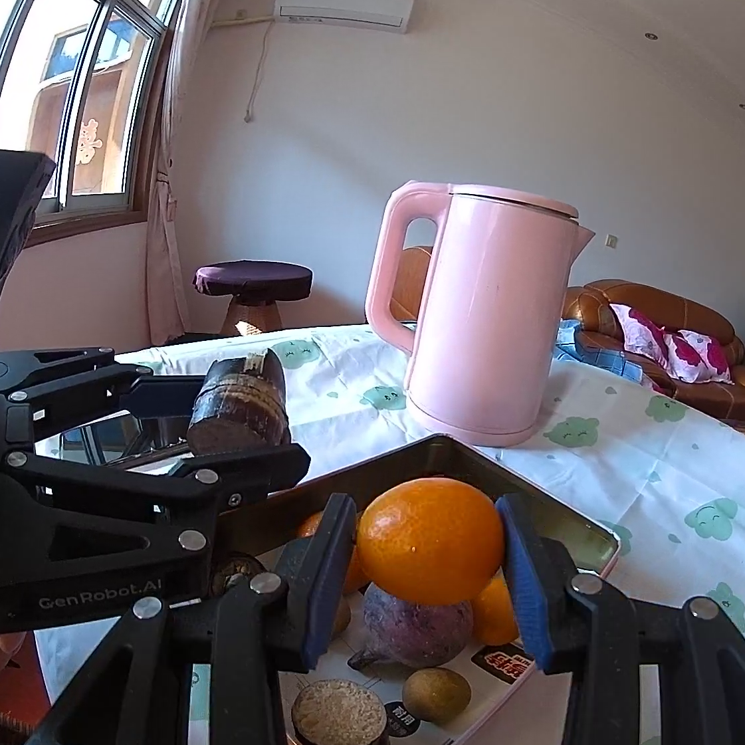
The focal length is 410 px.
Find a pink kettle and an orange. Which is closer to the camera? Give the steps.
Pink kettle: pixel (504, 252), depth: about 31.7 cm
Orange: pixel (430, 543), depth: about 9.4 cm
Comparison: 9.4 < 31.7
Closer: orange
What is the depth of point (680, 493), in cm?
33.2
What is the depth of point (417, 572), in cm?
9.3
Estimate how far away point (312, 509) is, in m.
0.223
